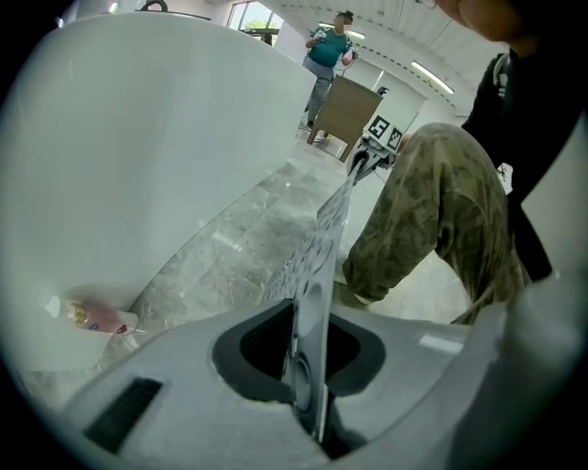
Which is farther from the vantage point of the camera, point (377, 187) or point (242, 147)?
point (377, 187)

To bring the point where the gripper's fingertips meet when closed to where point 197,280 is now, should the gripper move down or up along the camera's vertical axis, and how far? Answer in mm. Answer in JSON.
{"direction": "down", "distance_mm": 93}

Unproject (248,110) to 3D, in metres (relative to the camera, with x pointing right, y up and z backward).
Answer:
(-0.141, 0.357, -0.315)

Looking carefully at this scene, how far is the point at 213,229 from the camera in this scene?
18.39 inches

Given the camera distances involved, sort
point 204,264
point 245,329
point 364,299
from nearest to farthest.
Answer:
point 245,329
point 204,264
point 364,299

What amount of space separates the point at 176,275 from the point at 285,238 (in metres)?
0.407

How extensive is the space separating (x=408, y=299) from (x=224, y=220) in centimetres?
97.4

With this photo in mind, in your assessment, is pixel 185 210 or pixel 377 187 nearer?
pixel 185 210

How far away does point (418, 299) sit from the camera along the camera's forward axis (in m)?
0.610

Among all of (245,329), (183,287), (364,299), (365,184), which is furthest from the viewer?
(365,184)

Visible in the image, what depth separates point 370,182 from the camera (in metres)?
1.309

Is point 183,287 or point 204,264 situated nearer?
point 183,287

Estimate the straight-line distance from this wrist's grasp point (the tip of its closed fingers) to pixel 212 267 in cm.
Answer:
40.4

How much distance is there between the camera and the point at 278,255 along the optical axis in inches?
19.99

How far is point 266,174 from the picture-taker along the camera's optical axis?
72.6 centimetres

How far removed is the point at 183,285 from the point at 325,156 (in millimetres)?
1479

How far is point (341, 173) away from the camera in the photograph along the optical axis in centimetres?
114.3

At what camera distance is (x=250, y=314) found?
3.01 inches

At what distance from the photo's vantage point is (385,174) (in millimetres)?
1790

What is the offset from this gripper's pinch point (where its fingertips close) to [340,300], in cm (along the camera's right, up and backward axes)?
(15.3, -19.9, -36.1)

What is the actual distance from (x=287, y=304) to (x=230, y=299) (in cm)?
36.1

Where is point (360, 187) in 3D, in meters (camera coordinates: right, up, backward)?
(0.555, 0.392, -1.115)

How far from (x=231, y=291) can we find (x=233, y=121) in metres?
0.491

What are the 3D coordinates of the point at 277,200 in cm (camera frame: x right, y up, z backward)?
(-9.7, 15.8, -66.8)

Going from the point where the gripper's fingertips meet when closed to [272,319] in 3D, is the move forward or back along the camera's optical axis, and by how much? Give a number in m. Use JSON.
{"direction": "back", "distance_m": 0.032}

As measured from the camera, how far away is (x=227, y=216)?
20.49 inches

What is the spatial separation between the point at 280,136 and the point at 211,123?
1.401 ft
